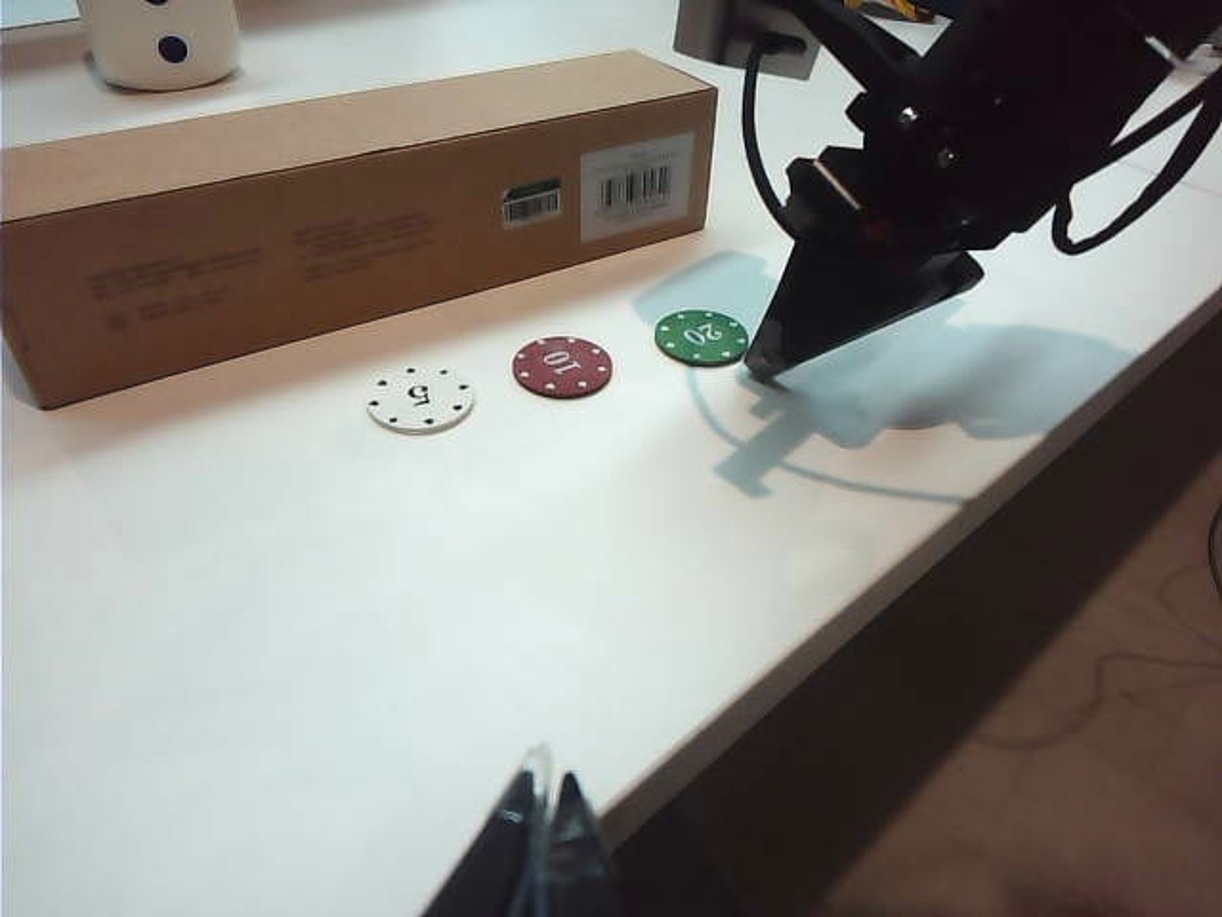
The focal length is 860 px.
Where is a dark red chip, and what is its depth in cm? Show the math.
Position in the image: (558, 367)
Edges: (512, 367), (611, 367)
Span in the image = 611 − 512 = 99 px
True span ≈ 3.8 cm
Depth = focal length × true span / span in the image = 860 × 3.8 / 99 = 33.0 cm
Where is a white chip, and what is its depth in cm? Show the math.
Position in the image: (413, 400)
Edges: (367, 400), (474, 400)
Span in the image = 474 − 367 = 107 px
True span ≈ 3.8 cm
Depth = focal length × true span / span in the image = 860 × 3.8 / 107 = 30.5 cm
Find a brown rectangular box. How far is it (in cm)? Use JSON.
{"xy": [176, 247], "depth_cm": 29.4}
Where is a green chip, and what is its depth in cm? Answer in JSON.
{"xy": [694, 335], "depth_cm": 35.1}
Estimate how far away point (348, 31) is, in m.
0.635
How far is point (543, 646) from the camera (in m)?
0.235
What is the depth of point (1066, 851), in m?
0.942
